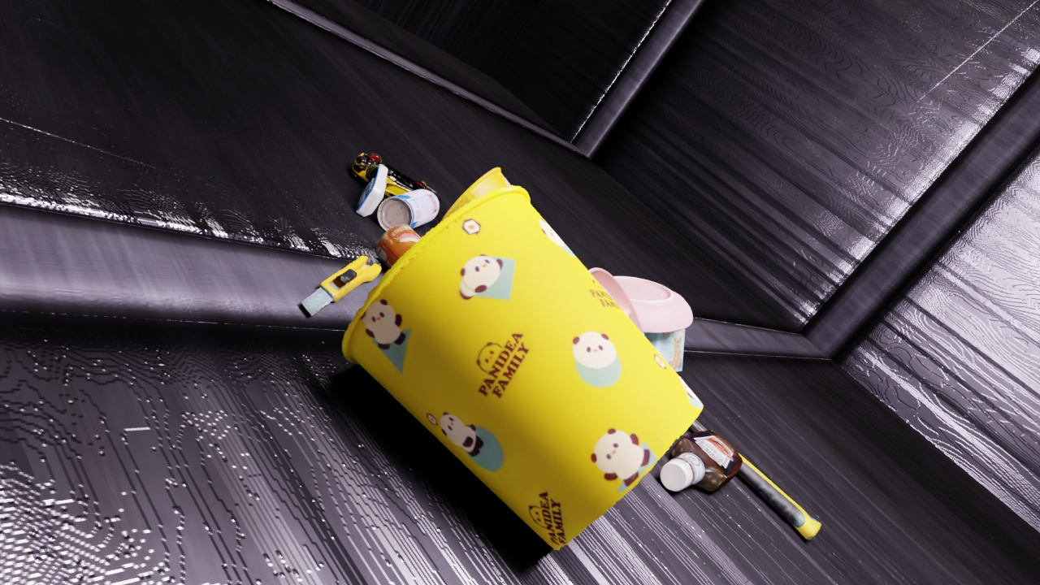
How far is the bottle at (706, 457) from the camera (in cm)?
98.6
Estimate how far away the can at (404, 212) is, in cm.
111.3
